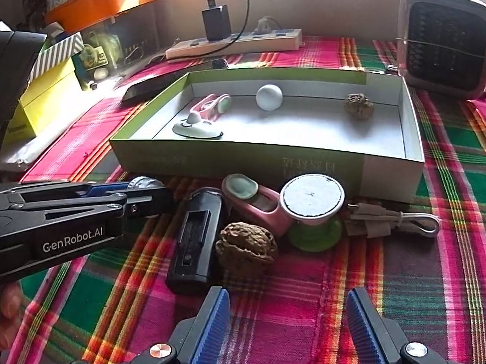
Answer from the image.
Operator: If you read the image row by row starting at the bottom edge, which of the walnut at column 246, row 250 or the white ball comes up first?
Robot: the walnut
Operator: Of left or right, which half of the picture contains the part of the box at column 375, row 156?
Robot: right
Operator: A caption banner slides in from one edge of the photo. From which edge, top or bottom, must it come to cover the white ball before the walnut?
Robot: top
